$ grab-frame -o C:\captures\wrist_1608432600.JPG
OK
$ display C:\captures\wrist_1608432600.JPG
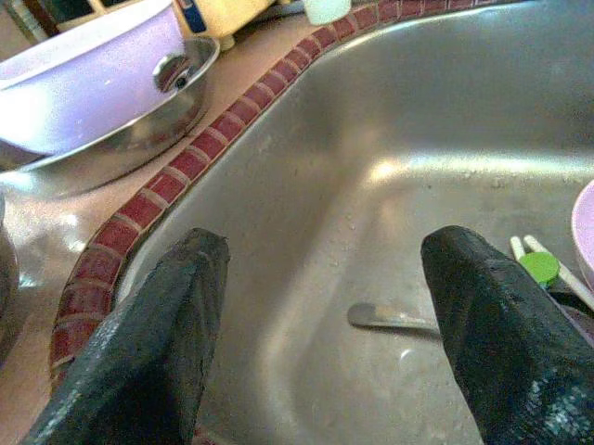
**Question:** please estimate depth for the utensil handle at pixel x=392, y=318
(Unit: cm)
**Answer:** Roughly 25.3 centimeters from the viewpoint.

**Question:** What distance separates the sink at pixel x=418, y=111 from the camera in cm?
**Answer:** Approximately 29.6 centimeters.

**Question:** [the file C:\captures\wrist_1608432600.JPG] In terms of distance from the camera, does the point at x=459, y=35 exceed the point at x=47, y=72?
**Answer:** Yes

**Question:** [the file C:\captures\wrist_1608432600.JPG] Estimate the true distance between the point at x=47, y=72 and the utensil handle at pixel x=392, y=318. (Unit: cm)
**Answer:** approx 24.0 centimeters

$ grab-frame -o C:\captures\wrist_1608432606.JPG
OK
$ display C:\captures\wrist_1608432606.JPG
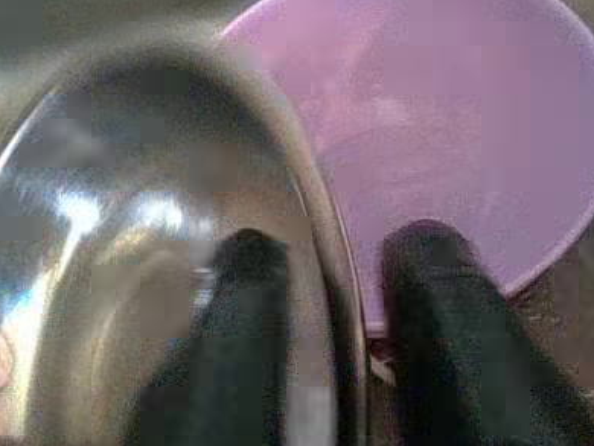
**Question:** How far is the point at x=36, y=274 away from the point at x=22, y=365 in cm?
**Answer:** Close to 2.7 centimeters.

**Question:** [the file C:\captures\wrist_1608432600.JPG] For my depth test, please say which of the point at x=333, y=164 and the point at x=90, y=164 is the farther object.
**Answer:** I'd go with the point at x=333, y=164.

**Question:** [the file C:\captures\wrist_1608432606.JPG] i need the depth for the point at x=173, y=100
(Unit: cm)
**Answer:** The camera is 15.0 centimeters from the point at x=173, y=100.

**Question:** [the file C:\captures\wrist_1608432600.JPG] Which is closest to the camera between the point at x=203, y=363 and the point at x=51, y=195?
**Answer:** The closer one is the point at x=203, y=363.

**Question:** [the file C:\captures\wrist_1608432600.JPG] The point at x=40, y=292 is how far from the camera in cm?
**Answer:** Maybe 15.5 centimeters.

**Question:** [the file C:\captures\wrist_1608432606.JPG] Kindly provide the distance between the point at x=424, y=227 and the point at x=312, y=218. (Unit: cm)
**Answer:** Roughly 1.8 centimeters.

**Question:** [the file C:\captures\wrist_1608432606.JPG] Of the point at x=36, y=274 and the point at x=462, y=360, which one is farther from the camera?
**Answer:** That would be the point at x=36, y=274.

